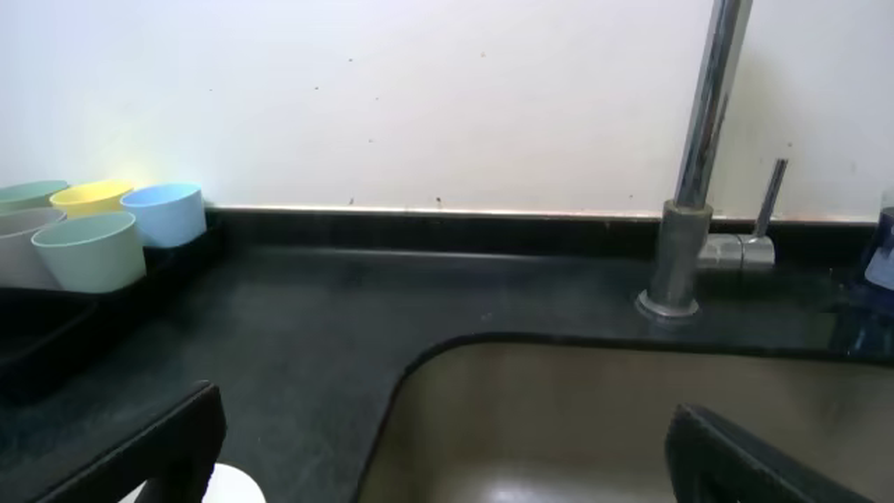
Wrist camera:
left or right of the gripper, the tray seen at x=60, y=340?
Left, judging by the image.

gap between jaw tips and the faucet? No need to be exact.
33 centimeters, roughly.

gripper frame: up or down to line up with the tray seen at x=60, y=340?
It's down in the gripper's frame.

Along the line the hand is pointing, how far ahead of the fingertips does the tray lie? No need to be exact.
Close to 19 centimeters.

